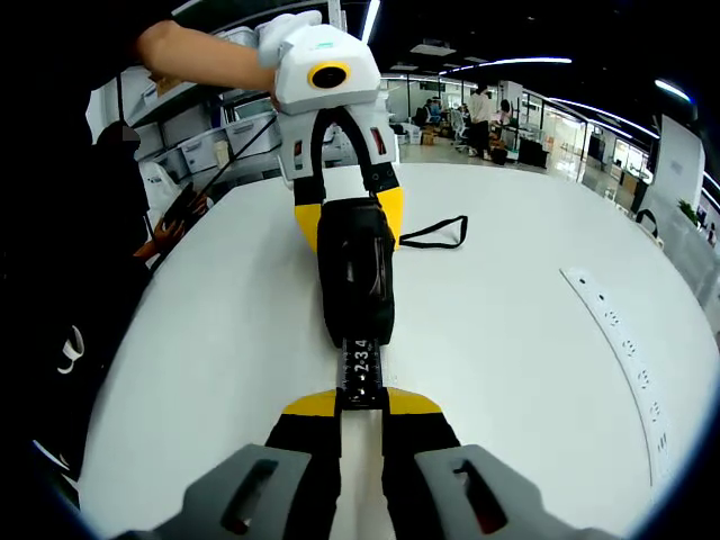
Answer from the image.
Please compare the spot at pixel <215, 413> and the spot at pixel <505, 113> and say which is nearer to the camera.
The spot at pixel <215, 413>

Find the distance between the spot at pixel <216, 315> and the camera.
19.7 centimetres

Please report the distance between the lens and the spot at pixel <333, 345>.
17.0 centimetres

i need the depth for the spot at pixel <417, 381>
14.3 centimetres

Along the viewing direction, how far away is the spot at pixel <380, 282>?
13.1 centimetres

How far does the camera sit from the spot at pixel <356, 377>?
12.4 centimetres

